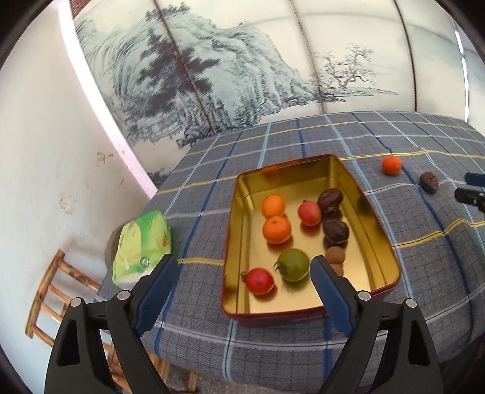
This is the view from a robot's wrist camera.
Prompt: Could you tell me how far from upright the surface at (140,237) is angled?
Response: 65 degrees

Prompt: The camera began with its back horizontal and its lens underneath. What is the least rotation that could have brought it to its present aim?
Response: 54 degrees

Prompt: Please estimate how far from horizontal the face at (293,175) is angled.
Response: 87 degrees

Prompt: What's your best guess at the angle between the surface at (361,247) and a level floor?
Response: 4 degrees

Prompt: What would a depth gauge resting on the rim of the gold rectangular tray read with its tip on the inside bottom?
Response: 4.5 cm

